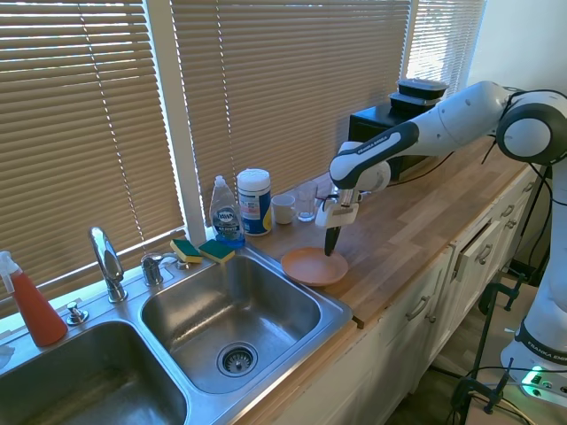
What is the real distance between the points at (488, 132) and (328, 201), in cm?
42.4
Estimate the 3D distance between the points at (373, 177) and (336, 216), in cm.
17.4
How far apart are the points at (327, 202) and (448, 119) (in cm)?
38.0
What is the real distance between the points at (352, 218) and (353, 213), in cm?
1.5
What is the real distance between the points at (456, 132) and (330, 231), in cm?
45.8
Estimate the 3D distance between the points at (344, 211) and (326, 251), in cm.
13.6
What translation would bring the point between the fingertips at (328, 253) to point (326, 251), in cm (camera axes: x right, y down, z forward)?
-0.7, -0.9, -0.8
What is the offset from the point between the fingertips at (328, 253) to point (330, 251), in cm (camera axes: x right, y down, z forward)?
0.7, -0.7, -1.4
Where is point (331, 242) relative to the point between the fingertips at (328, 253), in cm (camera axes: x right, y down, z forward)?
0.7, -3.8, -2.9
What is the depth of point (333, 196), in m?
1.02
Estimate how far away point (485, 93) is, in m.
0.69
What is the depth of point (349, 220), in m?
1.12
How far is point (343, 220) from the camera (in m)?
1.08
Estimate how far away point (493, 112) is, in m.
0.69
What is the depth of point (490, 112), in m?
0.70
